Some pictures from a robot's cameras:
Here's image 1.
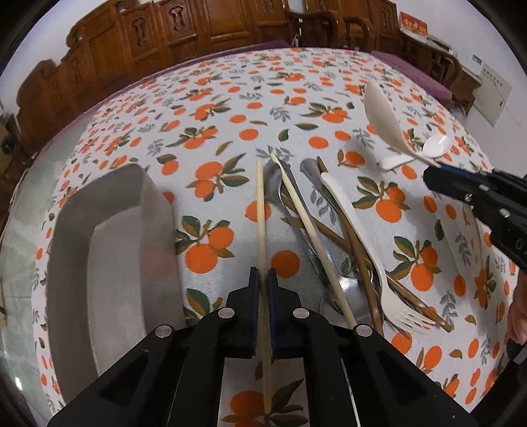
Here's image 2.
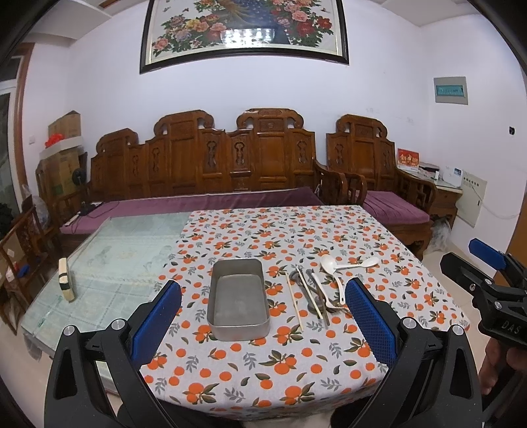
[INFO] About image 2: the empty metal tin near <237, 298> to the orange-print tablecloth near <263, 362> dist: 18 cm.
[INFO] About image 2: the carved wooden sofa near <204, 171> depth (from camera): 151 cm.
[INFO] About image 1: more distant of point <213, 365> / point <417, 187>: Point <417, 187>.
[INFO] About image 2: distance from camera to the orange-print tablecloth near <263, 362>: 31 cm.
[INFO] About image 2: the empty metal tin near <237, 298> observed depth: 46 cm.
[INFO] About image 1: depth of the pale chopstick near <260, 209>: 17 cm.
